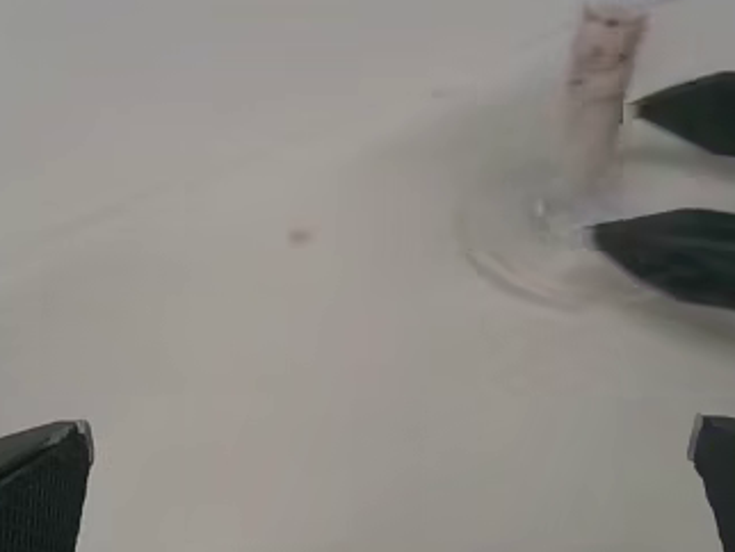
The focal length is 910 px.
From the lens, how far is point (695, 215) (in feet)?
0.828

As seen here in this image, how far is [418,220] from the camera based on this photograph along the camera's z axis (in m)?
0.295

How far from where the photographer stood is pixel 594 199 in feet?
1.000

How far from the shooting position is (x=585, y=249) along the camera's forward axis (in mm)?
286

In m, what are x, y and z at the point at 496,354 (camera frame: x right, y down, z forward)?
(0.036, 0.022, 0.252)

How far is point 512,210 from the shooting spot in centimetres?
30.0

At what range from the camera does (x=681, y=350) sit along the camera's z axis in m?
0.254

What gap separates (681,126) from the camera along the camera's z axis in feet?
1.041

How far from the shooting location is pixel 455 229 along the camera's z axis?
293 mm

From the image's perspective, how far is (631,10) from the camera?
0.239 metres
